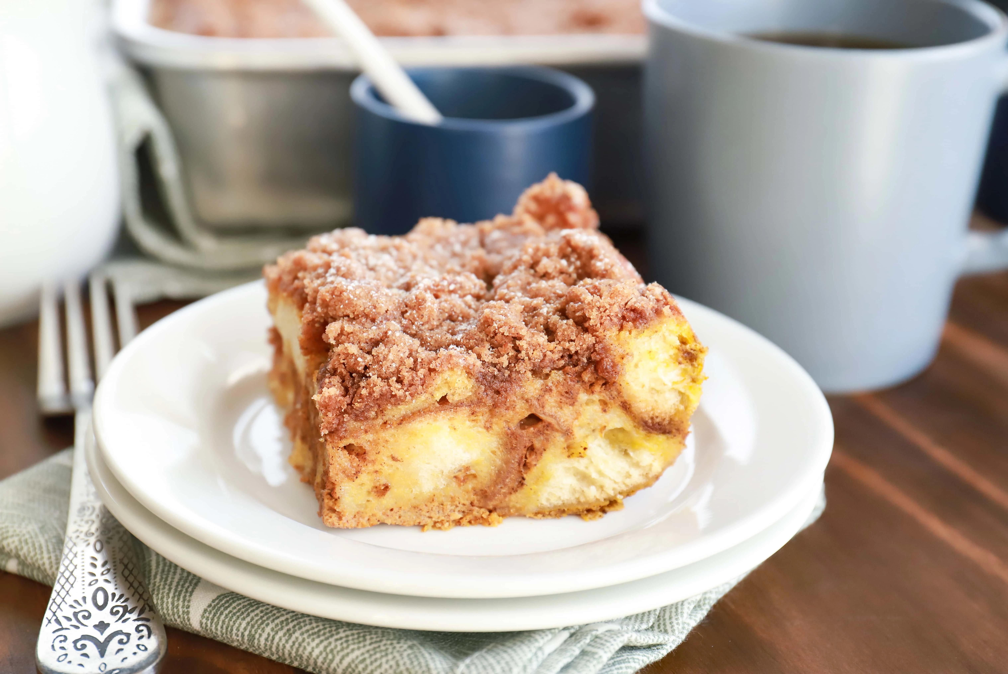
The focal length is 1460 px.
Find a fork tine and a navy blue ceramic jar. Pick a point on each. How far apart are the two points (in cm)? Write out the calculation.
Fork tine: pixel (50, 355), depth ≈ 38.0 cm
Navy blue ceramic jar: pixel (467, 145), depth ≈ 41.0 cm
Offset in the image plane ≈ 12.2 cm
Depth offset = 41.0 - 38.0 = 3.0 cm
Distance = sqrt(offset in the image plane^2 + depth offset^2) = sqrt(12.2^2 + 3.0^2) = 12.6 cm
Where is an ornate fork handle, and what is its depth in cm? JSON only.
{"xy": [98, 591], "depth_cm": 29.2}
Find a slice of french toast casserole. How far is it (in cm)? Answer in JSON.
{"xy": [480, 369], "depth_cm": 30.5}
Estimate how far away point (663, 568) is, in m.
0.28
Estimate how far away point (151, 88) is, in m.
0.46
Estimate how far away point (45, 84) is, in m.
0.40
